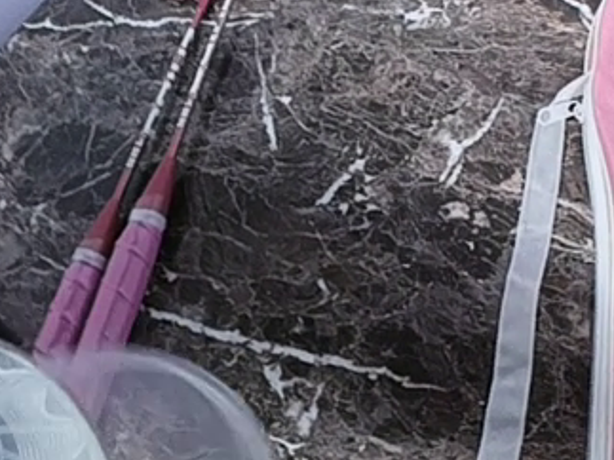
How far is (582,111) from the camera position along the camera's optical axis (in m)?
0.337

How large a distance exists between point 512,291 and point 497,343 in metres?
0.027

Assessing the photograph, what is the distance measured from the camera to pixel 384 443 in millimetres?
294

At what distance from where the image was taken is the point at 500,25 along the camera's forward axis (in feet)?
1.334

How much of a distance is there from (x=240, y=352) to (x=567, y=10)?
0.995 ft

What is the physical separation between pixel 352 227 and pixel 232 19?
22.3 cm

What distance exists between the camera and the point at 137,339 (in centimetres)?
36.2

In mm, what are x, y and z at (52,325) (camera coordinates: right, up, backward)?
(-148, -56, -356)

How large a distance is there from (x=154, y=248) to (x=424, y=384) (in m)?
0.178

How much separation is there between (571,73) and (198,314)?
0.871 feet

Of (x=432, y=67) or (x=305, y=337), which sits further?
(x=432, y=67)

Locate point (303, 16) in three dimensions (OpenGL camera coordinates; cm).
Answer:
(0.0, 15.8, -46.7)

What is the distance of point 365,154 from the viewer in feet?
1.260

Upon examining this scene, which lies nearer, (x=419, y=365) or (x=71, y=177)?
(x=419, y=365)

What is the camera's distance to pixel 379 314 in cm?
32.9

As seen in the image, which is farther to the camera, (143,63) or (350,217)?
(143,63)

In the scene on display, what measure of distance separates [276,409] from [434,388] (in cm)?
7.9

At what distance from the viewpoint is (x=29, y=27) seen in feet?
1.945

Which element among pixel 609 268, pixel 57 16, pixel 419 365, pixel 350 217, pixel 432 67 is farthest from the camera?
pixel 57 16

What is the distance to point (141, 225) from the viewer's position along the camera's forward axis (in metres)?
0.380

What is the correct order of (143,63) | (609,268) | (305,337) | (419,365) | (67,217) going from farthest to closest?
(143,63) > (67,217) > (305,337) > (419,365) > (609,268)

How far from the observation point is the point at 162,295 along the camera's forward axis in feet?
1.225

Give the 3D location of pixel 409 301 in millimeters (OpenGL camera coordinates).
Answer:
(52, -36, -328)
